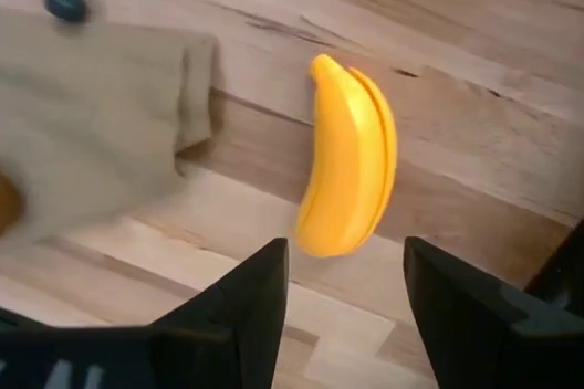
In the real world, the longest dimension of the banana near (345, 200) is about 82 mm.
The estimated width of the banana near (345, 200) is 34 mm.
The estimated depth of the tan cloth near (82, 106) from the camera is 172 mm.
